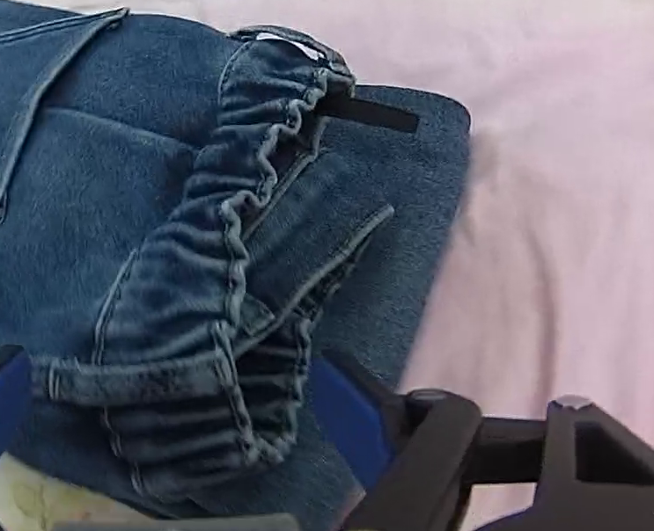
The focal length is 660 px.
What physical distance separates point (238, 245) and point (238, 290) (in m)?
0.017

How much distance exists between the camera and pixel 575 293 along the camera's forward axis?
0.271 meters

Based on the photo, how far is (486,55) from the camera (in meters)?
0.325

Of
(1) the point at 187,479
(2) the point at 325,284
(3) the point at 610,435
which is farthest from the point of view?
(2) the point at 325,284

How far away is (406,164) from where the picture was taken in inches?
11.25

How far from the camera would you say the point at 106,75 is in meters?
0.289

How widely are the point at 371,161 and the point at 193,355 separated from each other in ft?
0.393

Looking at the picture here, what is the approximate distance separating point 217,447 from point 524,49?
247 millimetres

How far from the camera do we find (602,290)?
10.54 inches

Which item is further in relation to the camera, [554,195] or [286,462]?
[554,195]

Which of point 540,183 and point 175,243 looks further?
point 540,183

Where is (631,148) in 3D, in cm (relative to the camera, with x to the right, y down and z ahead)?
(14.9, -5.1, 28.9)

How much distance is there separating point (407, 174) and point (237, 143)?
78 mm

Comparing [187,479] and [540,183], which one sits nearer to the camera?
[187,479]

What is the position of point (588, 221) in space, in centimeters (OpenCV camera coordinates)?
(12.0, -1.7, 28.1)

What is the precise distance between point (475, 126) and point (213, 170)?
13.4 centimetres

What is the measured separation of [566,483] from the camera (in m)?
0.076

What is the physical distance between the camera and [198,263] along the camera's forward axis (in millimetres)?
234

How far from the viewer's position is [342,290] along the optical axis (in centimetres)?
26.6

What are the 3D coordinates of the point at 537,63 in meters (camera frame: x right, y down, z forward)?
(0.113, -0.100, 0.318)

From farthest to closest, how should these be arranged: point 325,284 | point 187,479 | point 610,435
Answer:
point 325,284 > point 187,479 > point 610,435

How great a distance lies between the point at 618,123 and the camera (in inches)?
11.62

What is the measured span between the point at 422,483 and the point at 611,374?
0.683ft
